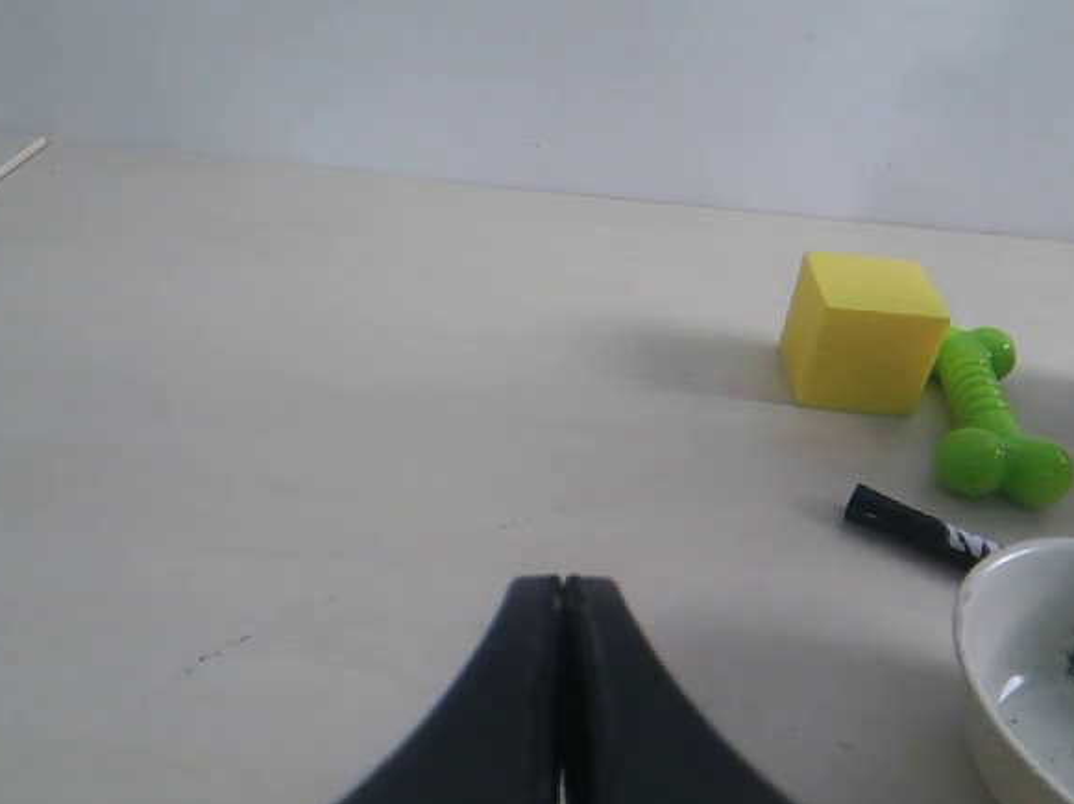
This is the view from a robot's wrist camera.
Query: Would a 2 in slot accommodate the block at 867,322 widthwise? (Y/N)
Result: N.
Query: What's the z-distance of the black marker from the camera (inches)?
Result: The image puts the black marker at a depth of 15.1 in.
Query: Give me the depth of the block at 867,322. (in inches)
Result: The distance from the camera to the block at 867,322 is 17.1 in.
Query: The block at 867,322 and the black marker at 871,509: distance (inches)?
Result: As the crow flies, the block at 867,322 to the black marker at 871,509 is 3.9 in.
